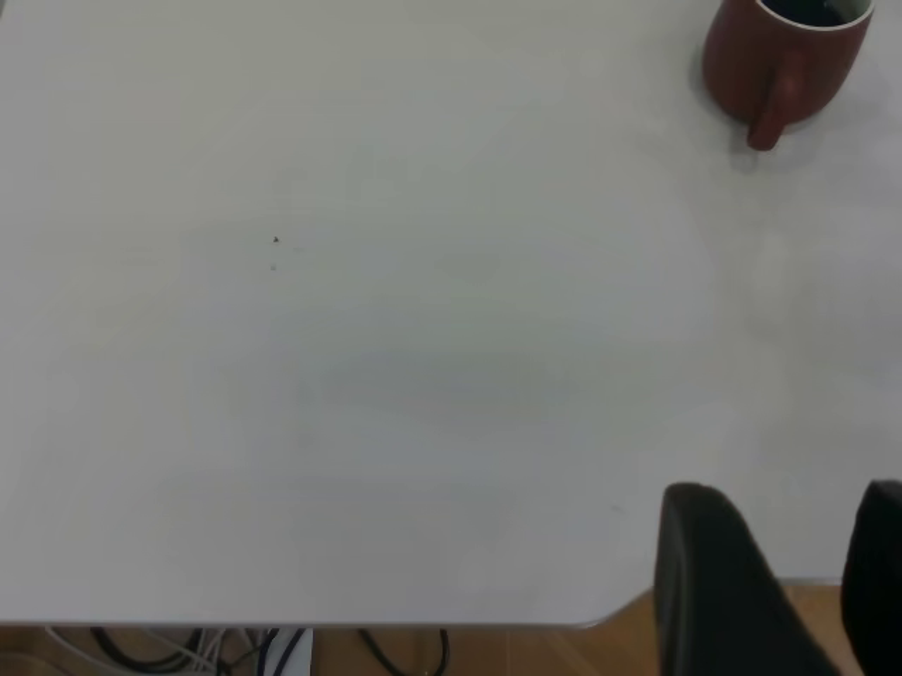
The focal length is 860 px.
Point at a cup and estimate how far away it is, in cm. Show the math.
Pixel: (778, 57)
Endpoints: (703, 75), (846, 75)
Span in the image = 846 − 703 = 143 px
Actual span ≈ 9.0 cm
Distance = focal length × actual span ÷ span in the image = 860 × 9.0 ÷ 143 = 54.1 cm
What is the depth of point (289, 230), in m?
0.536
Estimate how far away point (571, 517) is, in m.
0.462
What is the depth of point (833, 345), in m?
0.509
